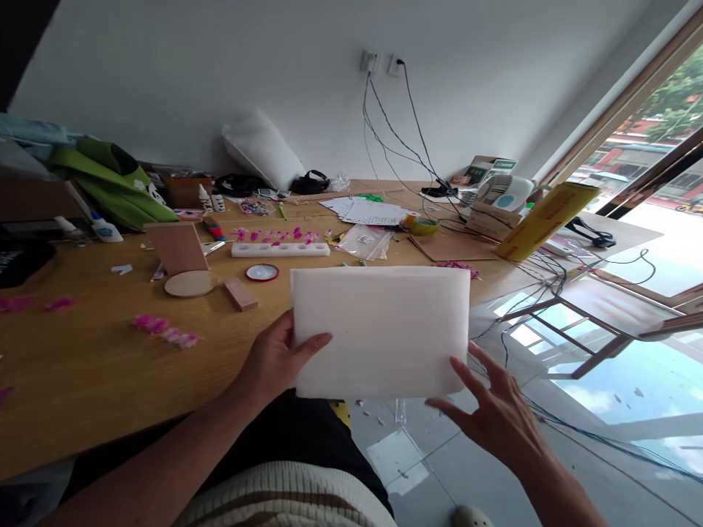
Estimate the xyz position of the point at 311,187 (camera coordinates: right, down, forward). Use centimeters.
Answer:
(-20.0, -49.6, 111.4)

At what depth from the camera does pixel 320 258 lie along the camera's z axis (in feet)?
2.057

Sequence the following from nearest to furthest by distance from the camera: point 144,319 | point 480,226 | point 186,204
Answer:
point 144,319 → point 186,204 → point 480,226

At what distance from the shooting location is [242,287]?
0.459 metres

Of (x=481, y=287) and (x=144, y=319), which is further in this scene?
(x=481, y=287)

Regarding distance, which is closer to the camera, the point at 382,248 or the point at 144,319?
the point at 144,319

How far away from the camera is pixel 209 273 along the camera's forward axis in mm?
478

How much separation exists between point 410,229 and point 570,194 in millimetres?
436

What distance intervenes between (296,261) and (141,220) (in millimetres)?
422

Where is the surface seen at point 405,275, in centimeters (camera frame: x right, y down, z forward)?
(5.9, 1.8, 26.0)

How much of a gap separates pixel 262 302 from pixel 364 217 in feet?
2.089

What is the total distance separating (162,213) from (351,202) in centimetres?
74.3

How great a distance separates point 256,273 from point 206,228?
327mm

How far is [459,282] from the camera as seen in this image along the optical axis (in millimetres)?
286

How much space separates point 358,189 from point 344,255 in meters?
0.817

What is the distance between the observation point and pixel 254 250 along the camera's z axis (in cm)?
58.1

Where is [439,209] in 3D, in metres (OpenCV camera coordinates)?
(0.448, -0.368, 1.202)

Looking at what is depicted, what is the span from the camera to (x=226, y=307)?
427 mm

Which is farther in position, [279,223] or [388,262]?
[279,223]

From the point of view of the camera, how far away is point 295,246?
0.618 metres

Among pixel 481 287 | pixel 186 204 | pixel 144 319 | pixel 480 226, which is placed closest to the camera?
pixel 144 319

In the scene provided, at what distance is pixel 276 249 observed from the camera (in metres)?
0.599

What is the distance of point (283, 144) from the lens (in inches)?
40.59
